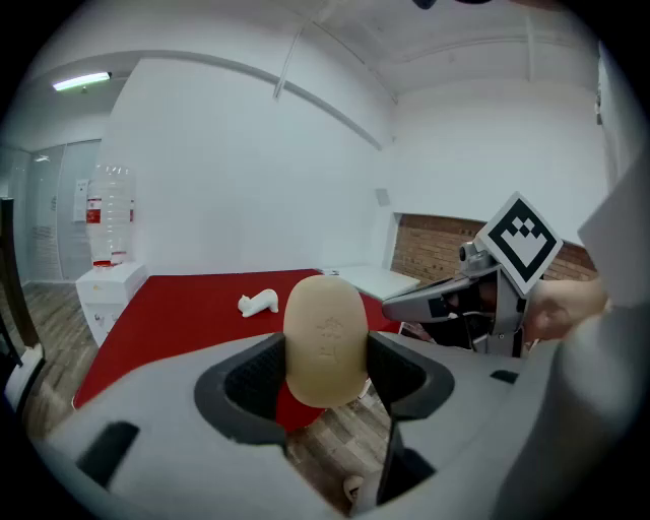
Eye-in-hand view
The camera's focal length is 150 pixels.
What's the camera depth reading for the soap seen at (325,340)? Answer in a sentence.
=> The depth is 3.2 inches.
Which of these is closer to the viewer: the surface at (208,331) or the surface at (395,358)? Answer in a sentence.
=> That would be the surface at (395,358).
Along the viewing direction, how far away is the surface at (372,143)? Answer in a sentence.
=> The depth is 55.6 inches.
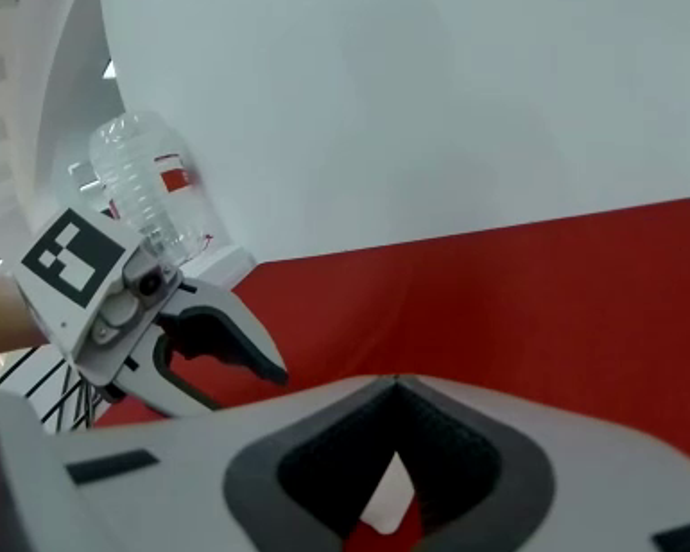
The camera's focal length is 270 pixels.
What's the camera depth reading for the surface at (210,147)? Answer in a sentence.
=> The depth is 27.2 inches.
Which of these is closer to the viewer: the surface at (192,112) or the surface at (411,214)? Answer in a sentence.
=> That would be the surface at (411,214).
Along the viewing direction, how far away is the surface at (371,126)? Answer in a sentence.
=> The depth is 19.3 inches.
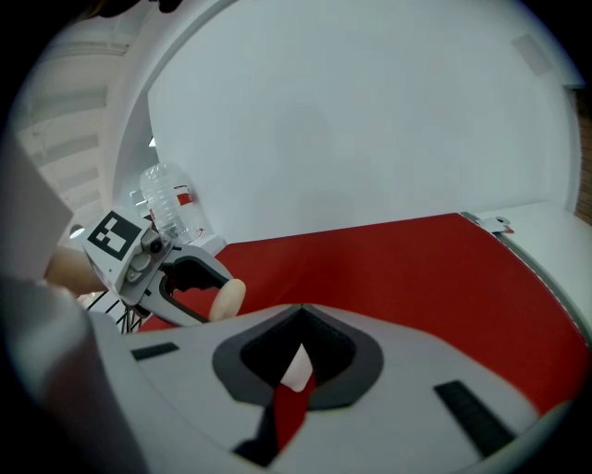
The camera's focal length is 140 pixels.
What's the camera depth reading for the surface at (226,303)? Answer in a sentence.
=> The depth is 5.1 inches.
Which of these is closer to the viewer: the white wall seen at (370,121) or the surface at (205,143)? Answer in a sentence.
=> That would be the white wall seen at (370,121).
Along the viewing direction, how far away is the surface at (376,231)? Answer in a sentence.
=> The depth is 18.0 inches.
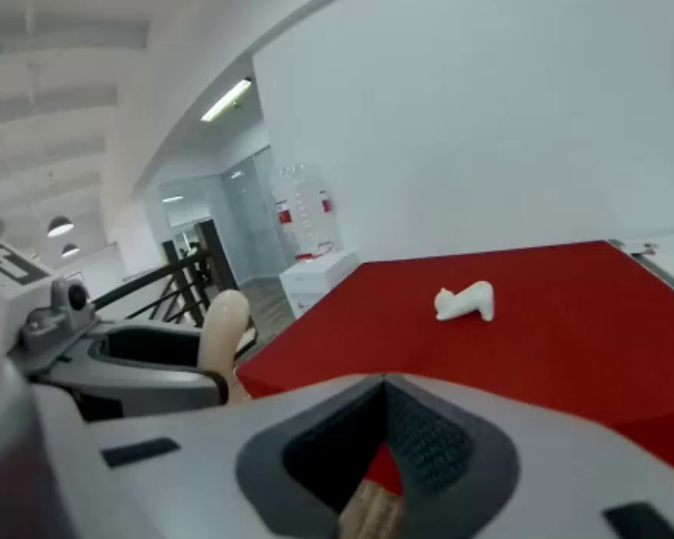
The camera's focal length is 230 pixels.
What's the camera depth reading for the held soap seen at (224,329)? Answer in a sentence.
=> The depth is 5.8 inches.
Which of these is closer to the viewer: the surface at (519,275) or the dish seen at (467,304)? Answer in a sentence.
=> That would be the dish seen at (467,304).
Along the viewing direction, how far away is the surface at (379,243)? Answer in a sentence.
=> The depth is 43.8 inches.
